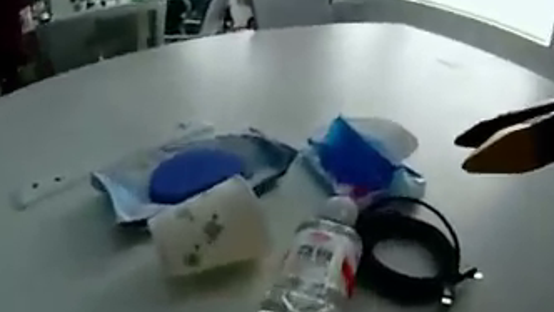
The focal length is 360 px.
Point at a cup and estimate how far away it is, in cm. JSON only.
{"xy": [217, 227], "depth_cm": 27.0}
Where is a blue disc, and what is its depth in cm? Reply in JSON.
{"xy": [189, 172], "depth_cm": 36.6}
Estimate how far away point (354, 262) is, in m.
0.258
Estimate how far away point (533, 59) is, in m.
1.541
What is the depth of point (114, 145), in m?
0.450
